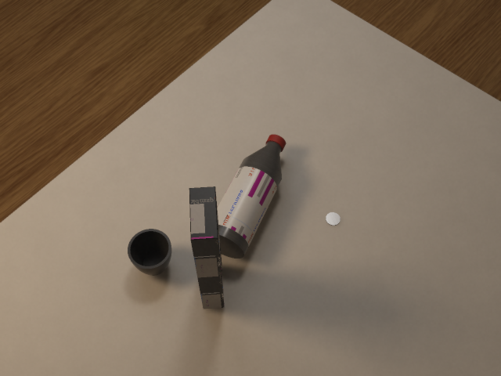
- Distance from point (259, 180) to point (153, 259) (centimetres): 20
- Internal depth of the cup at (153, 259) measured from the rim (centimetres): 5
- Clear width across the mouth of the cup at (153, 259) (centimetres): 5
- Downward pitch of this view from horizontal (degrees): 60
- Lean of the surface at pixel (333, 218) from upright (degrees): 90
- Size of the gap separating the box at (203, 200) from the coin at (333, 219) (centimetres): 18
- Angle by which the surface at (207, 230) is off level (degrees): 0
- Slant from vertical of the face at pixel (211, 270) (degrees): 0
